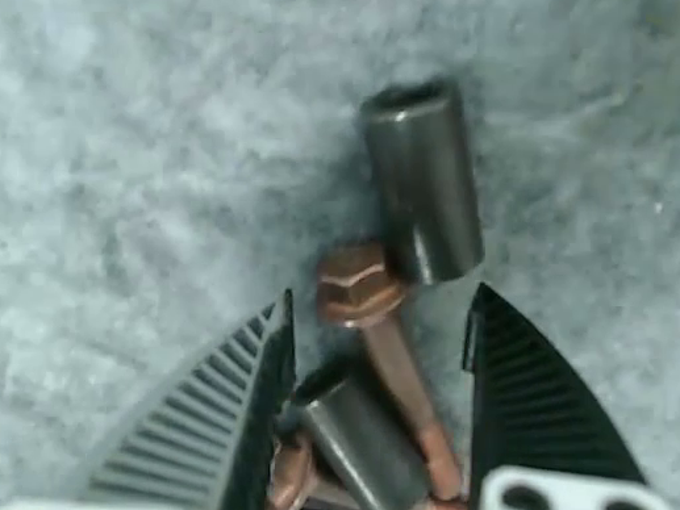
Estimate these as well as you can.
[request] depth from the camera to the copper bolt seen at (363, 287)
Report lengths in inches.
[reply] 4.8
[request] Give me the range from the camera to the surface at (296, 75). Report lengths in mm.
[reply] 117
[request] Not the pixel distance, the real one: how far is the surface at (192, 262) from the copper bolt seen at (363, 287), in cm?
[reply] 4.1
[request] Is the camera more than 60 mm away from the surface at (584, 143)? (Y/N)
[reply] Y
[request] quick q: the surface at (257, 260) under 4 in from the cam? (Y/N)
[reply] N
